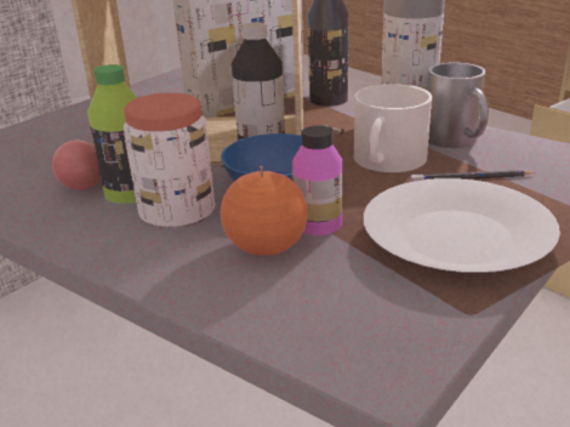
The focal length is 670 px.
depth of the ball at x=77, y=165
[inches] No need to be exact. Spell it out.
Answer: Thirty inches
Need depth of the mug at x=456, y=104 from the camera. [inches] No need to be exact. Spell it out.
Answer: Thirty-three inches
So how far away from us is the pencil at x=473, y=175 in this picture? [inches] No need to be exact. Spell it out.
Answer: Thirty-one inches
